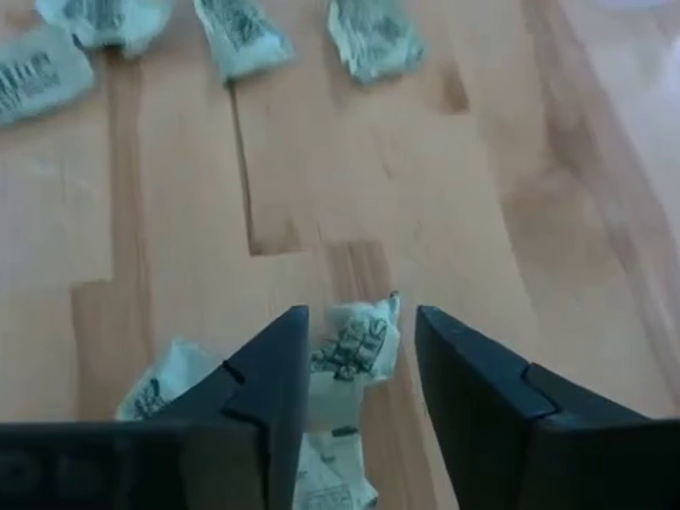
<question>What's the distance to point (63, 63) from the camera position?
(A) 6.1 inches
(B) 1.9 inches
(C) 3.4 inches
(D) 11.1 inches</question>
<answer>A</answer>
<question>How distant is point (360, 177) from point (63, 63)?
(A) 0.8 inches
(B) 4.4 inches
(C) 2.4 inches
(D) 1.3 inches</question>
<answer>B</answer>
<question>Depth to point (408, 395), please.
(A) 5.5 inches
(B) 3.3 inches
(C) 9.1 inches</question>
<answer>A</answer>
